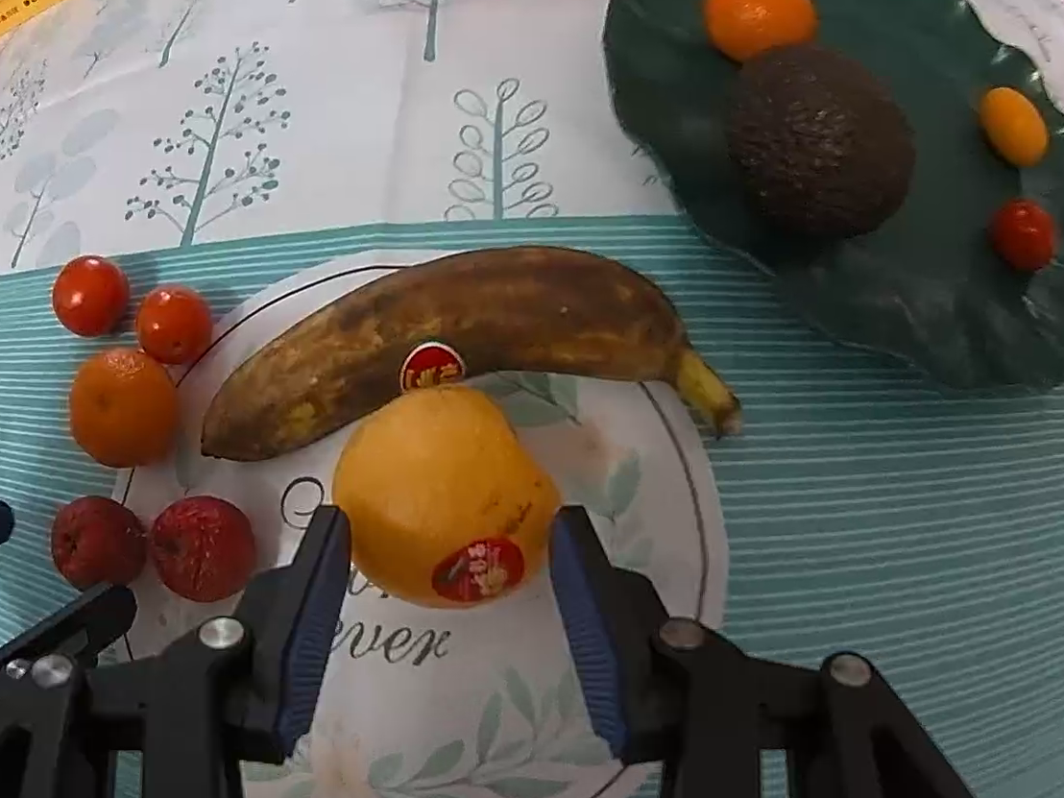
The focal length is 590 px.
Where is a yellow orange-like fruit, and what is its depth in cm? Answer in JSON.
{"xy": [447, 491], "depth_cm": 12.0}
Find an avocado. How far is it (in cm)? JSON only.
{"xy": [815, 150], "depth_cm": 12.8}
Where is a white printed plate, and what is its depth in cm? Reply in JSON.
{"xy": [663, 523], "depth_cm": 15.2}
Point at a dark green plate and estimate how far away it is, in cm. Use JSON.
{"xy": [927, 303], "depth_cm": 14.4}
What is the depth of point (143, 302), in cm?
18.7
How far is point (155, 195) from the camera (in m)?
0.238
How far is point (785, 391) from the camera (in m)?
0.157
